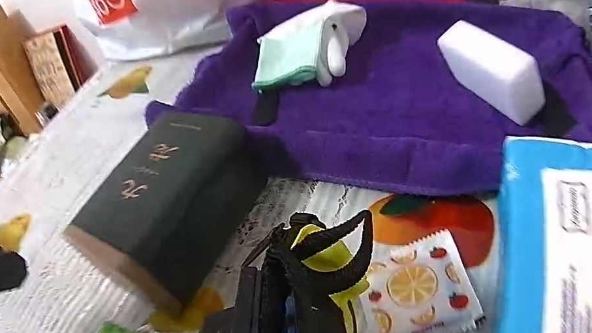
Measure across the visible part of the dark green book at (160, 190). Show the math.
Real size ≈ 9.1 cm
Edge pixels: (121, 161), (229, 242)
Size in the image = sqrt((229 - 121)^2 + (242 - 161)^2) = 135 px
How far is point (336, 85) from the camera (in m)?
0.346
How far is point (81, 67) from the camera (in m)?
0.851
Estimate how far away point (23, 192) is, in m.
0.394
